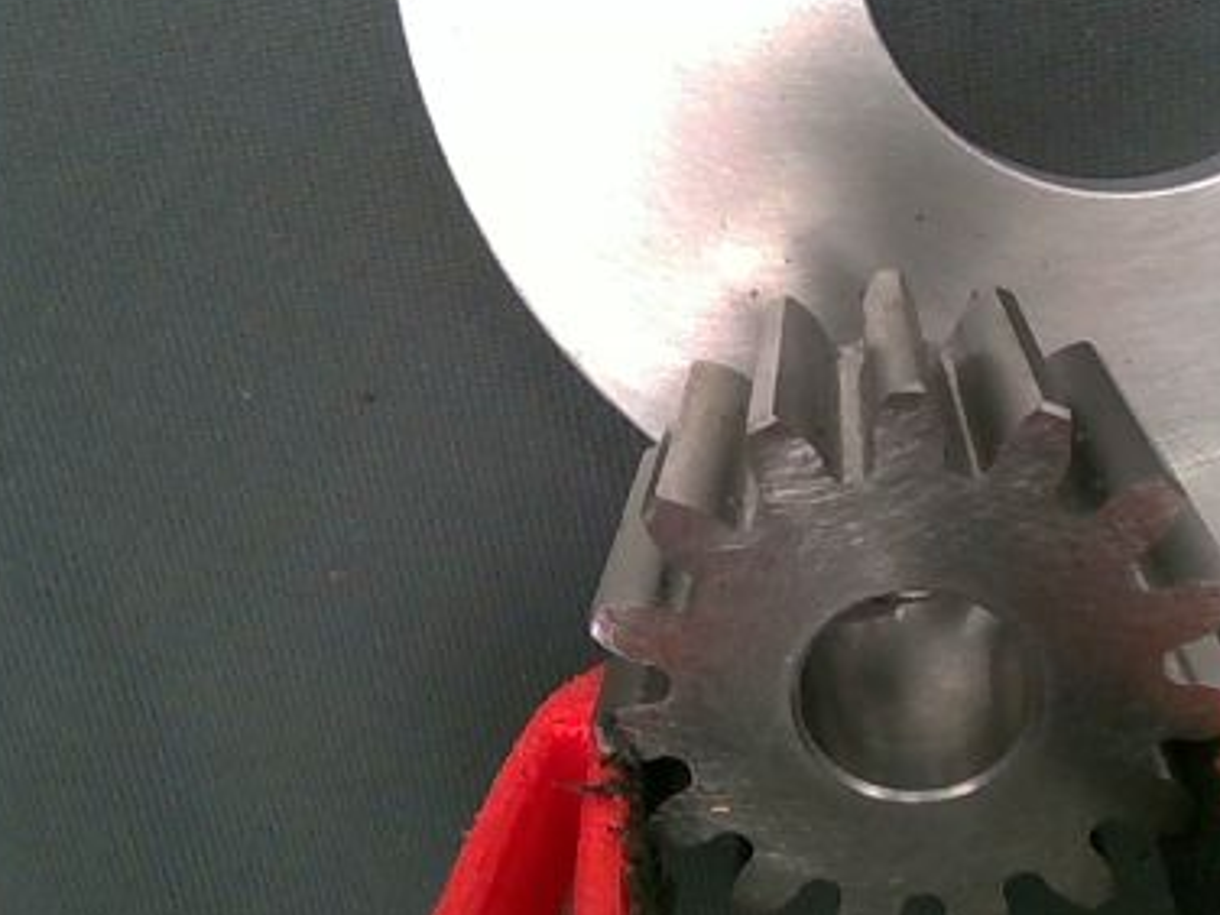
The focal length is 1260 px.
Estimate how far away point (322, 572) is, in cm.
14.1
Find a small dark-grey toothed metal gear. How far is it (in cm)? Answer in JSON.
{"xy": [884, 705], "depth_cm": 8.4}
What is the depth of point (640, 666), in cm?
7.9
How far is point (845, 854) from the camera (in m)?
0.08
